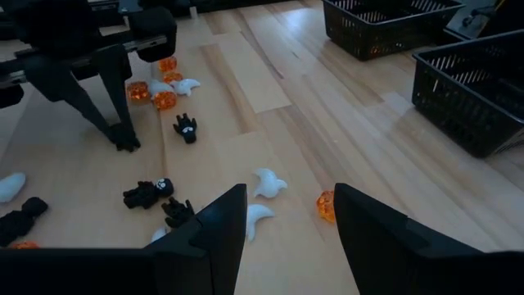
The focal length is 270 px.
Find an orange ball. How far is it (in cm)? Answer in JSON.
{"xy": [324, 201], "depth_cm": 19.5}
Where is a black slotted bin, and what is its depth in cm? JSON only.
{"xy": [377, 28], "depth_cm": 31.2}
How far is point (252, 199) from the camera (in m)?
0.20
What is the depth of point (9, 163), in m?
0.23
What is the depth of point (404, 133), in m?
0.25
